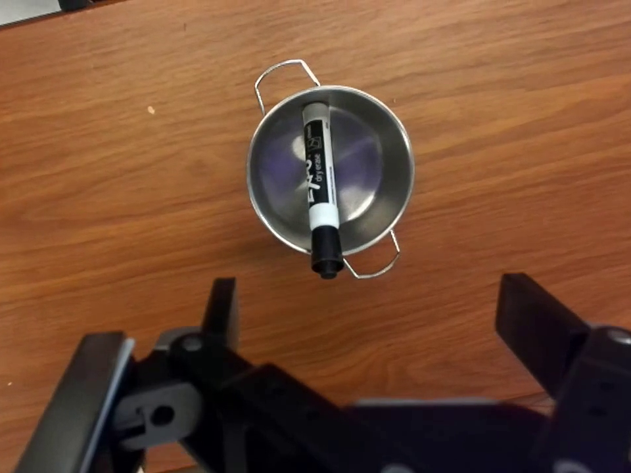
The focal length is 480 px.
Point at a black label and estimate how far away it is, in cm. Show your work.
Position in the image: (313, 129)
Edges: (313, 120), (319, 202)
Apparent size = √((319 − 313)² + (202 − 120)²) = 82 px
Actual size ≈ 5.3 cm
Distance = focal length × actual size / apparent size = 480 × 5.3 / 82 = 31.0 cm
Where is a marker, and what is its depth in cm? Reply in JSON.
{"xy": [328, 260], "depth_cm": 27.4}
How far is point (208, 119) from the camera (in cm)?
33.1
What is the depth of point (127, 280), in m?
0.349
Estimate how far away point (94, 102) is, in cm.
32.9
